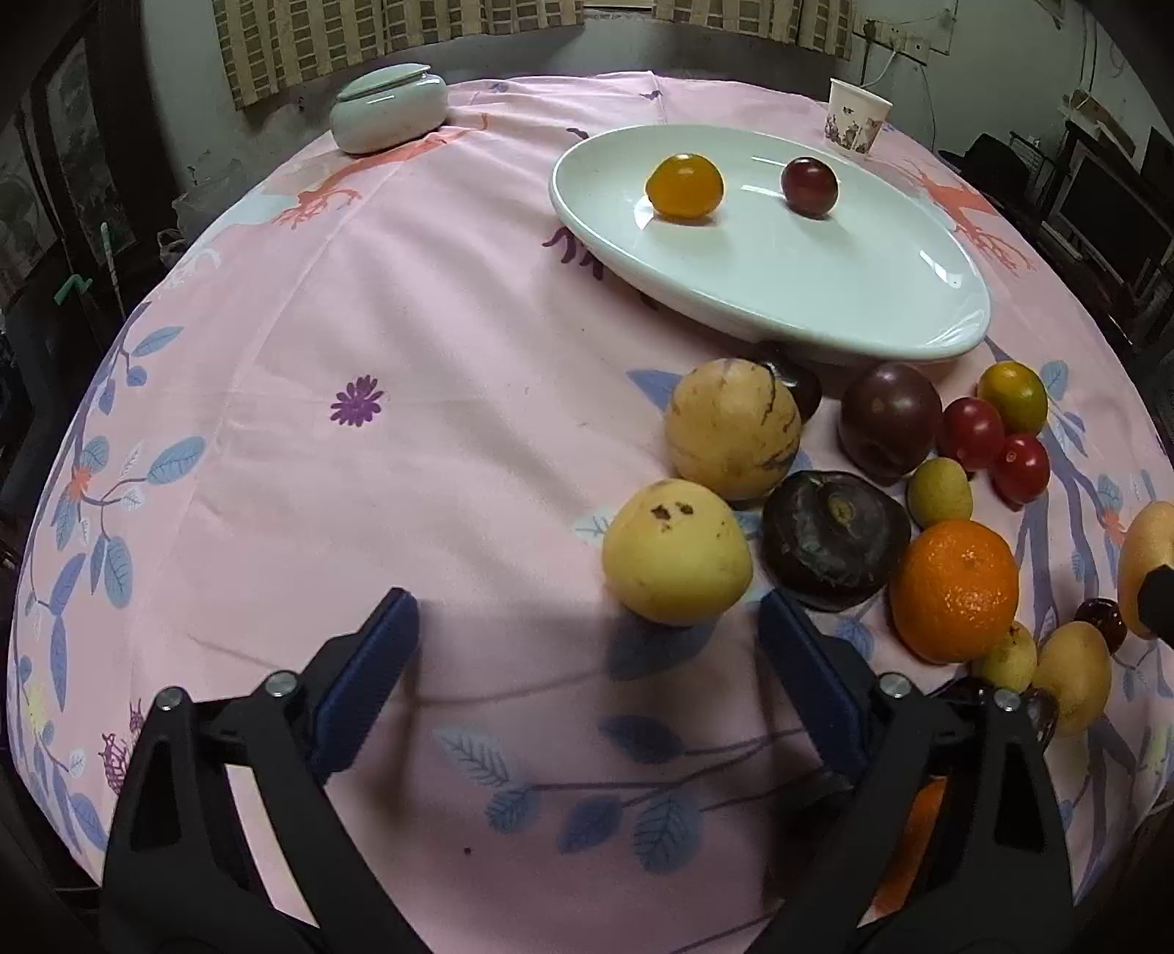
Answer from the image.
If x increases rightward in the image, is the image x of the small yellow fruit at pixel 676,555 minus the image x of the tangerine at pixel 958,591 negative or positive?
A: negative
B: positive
A
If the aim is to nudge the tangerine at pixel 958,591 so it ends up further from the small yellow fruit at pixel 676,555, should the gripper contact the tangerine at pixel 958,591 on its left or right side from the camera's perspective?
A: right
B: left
B
